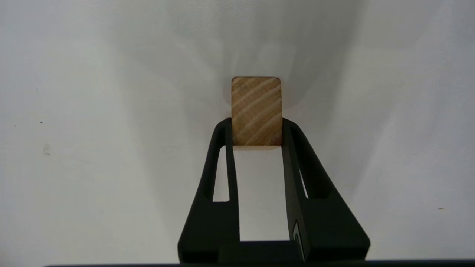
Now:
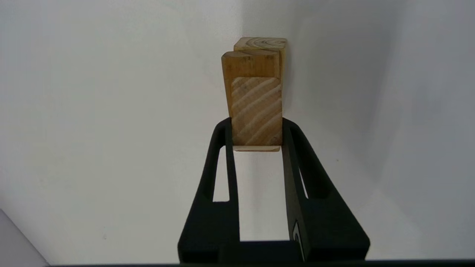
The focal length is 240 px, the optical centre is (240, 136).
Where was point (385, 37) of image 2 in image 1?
out of view
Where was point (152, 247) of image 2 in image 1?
[162, 161]
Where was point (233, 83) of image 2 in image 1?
moved
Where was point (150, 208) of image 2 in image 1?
[170, 35]
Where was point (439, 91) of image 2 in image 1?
out of view
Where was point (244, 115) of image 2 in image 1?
moved
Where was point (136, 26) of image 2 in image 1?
out of view
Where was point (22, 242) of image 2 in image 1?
out of view
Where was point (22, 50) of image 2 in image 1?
out of view
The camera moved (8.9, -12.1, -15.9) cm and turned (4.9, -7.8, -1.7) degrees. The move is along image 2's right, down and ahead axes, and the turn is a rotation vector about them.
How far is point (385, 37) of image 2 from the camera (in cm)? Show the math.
Match in image 1: out of view, so can't triangulate
Estimated depth ≈ 14.0 cm
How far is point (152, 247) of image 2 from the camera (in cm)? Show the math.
Match in image 1: (162, 161)
Lens distortion: small
Corrected for the turn = (162, 161) rotated by (-4.9, 7.8, 1.7) degrees = (195, 179)
Shift in y = 179 − 247 = -68 px
Pixels from centre = 179 − 136 = 43 px
Depth = (focal length × move down − pixels from centre × move ahead) / shift = (240 × (-12.1) − 43 × (-15.9)) / (-68) = (-2904 − (-683.7)) / (-68) = -2220.3 / (-68) = 32.7 cm
